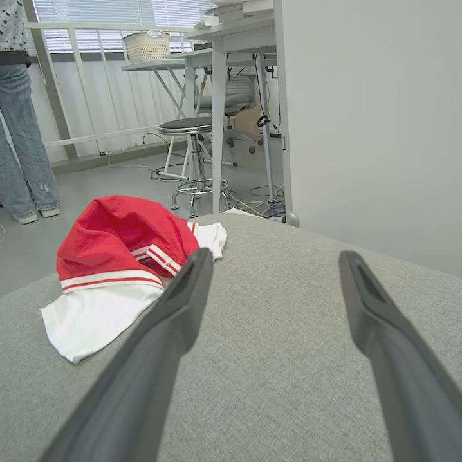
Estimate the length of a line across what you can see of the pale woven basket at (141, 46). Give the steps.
True span ≈ 28.0 cm
Opposite edges: (125, 48), (169, 43)
Span in the image = √((169 − 125)² + (48 − 43)²) = 44 px
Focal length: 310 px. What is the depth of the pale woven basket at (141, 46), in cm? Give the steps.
Depth = focal length × true span / span in the image = 310 × 28.0 / 44 = 197.3 cm
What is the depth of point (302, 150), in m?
0.791
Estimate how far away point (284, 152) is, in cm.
83.8
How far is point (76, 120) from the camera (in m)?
2.705
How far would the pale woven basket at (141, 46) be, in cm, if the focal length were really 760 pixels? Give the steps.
Depth = focal length × true span / span in the image = 760 × 28.0 / 44 = 483.6 cm
